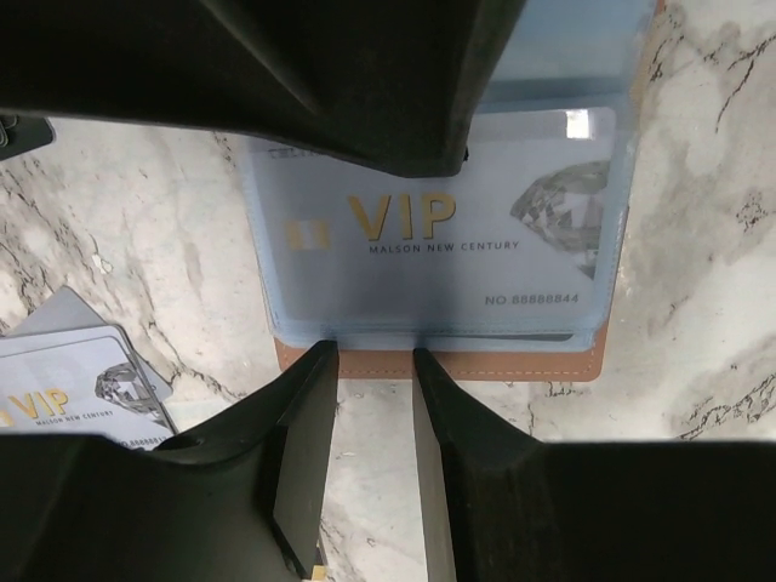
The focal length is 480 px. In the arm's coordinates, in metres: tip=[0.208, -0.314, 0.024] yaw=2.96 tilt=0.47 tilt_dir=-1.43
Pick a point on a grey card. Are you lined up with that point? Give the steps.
Grey card: pixel (66, 312)
Where the gripper would land: (371, 356)
Gap right in the picture ≈ -0.113 m
Gap up in the picture ≈ 0.005 m
Picture right, in the arm's axes = (cos(yaw), sin(yaw)) = (cos(2.96), sin(2.96)) = (-0.984, 0.181)
Picture up, in the arm's axes = (-sin(yaw), cos(yaw)) = (-0.181, -0.984)
Move = gap right · picture right + gap up · picture up = -0.113 · (-0.984, 0.181) + 0.005 · (-0.181, -0.984) = (0.110, -0.025) m
Target = tip + move = (0.208, -0.314) + (0.110, -0.025) = (0.318, -0.339) m
Length of the move = √(0.110² + (-0.025)²) = 0.113 m
Lined up (within 0.02 m)? 0.113 ≥ 0.02, so no
